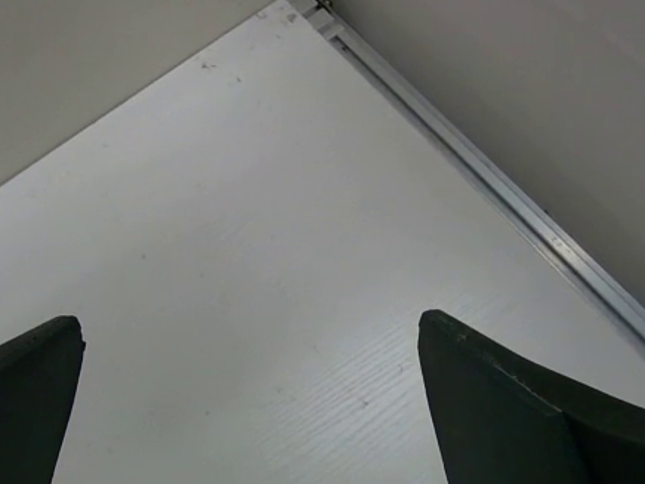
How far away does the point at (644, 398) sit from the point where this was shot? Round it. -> about 41 cm
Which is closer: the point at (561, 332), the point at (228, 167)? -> the point at (561, 332)
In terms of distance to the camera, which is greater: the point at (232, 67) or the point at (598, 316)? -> the point at (232, 67)
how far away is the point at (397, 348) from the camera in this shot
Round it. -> about 45 cm
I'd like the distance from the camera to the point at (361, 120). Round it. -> about 54 cm
